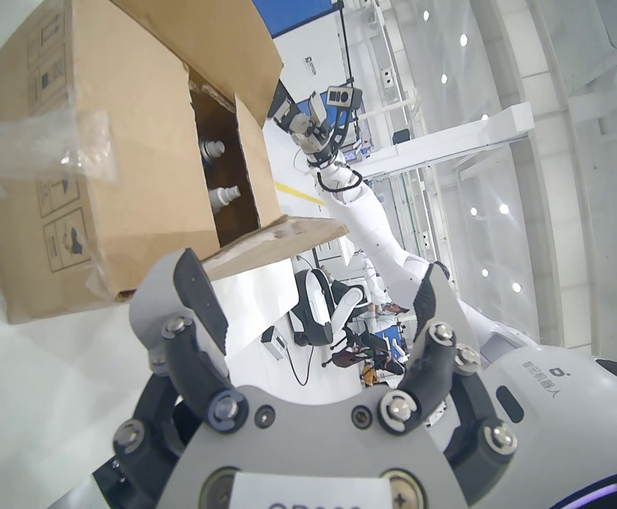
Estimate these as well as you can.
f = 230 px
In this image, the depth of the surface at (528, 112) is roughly 10.8 ft.
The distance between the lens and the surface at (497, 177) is 14.6 ft.
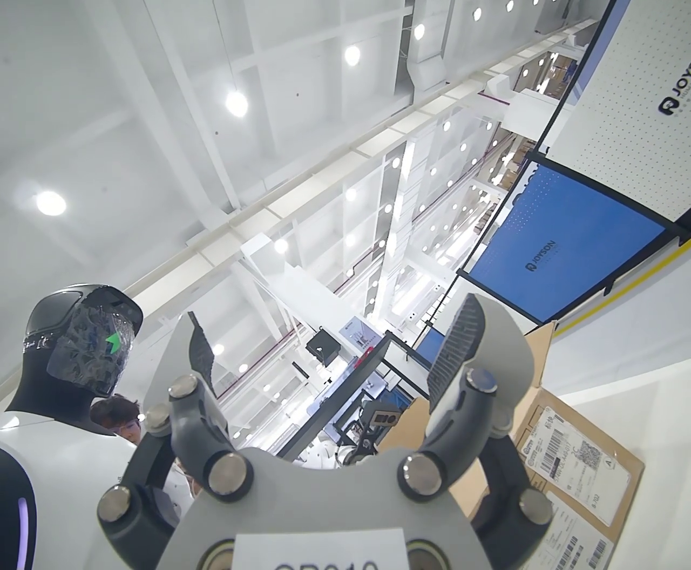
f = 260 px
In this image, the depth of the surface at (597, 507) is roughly 0.9 ft.
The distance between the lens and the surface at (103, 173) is 9.2 ft.
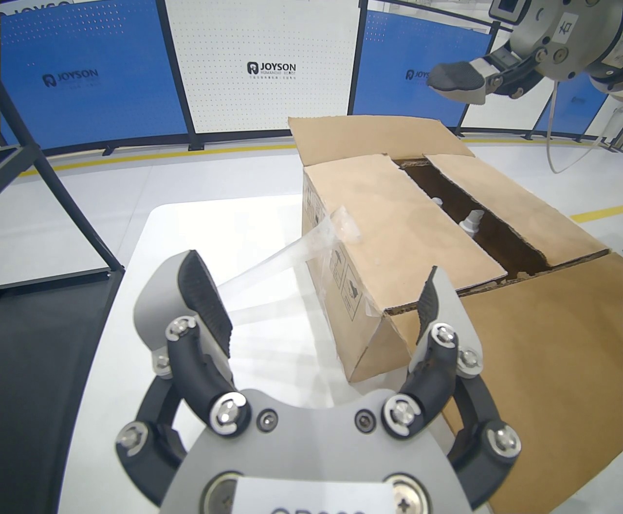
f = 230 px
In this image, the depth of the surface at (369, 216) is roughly 0.8 ft.
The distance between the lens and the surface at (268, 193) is 5.6 ft.
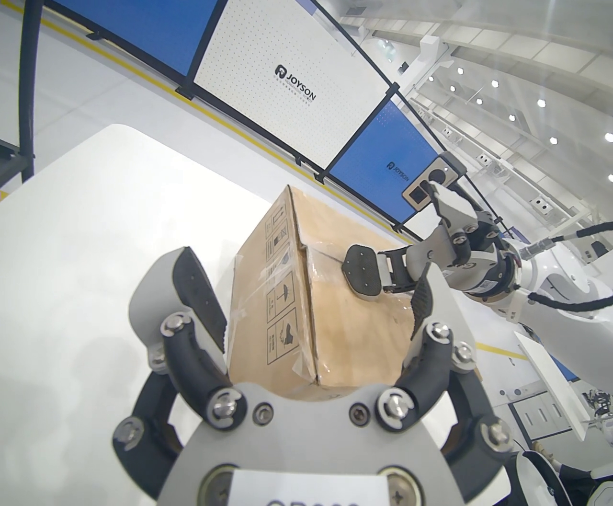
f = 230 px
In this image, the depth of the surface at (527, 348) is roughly 4.4 ft.
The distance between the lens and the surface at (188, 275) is 0.3 ft.
